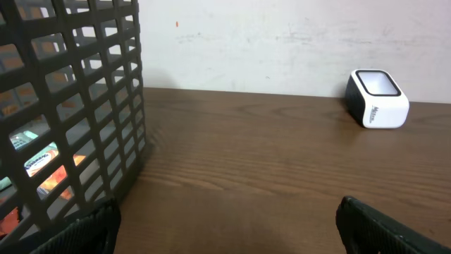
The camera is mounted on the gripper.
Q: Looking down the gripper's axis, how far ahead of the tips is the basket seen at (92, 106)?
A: 11.9 centimetres
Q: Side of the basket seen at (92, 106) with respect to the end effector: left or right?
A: left
